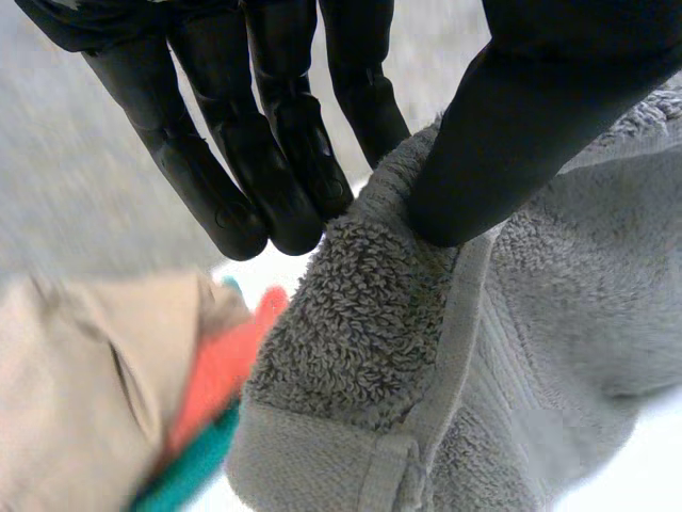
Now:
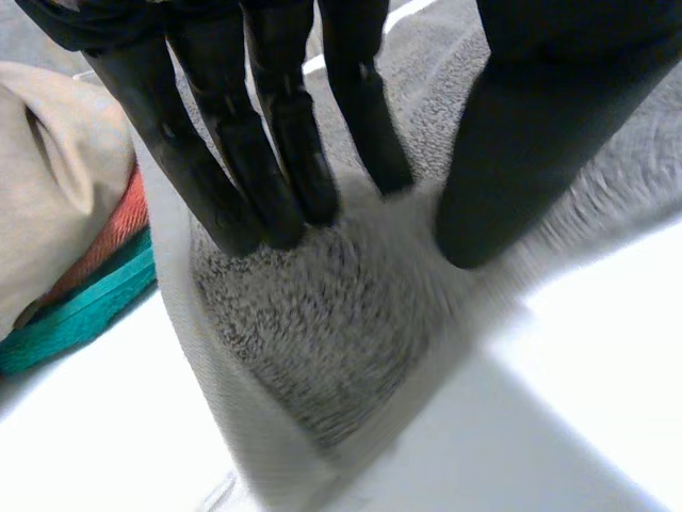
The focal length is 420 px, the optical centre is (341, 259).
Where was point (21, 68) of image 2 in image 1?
[104, 294]
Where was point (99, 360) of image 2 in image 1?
out of view
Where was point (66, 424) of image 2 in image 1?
out of view
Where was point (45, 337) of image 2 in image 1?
out of view
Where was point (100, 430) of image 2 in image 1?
out of view
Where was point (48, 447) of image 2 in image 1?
out of view
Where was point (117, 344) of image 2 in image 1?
out of view
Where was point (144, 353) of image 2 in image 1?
out of view
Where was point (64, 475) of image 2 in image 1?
out of view
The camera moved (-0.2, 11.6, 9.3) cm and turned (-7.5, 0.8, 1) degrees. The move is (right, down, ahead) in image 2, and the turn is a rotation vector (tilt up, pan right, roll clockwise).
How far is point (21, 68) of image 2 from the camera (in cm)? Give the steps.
In image 1: (104, 294)
Lens distortion: small
Without the rotation = (104, 294) rotated by (7.5, -0.8, -1) degrees = (97, 243)
Parallax in y = 243 − 68 = 175 px
Pixels from centre = 243 − 259 = -16 px
Depth = (focal length × move down − pixels from centre × move ahead) ÷ parallax = (420 × 11.6 − (-16) × 9.3) ÷ 175 = (4872 − (-148.8)) ÷ 175 = 5020.8 ÷ 175 = 28.7 cm
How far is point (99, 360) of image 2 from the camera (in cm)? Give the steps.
In image 1: out of view, so can't triangulate
Depth by eye ≈ 20.0 cm
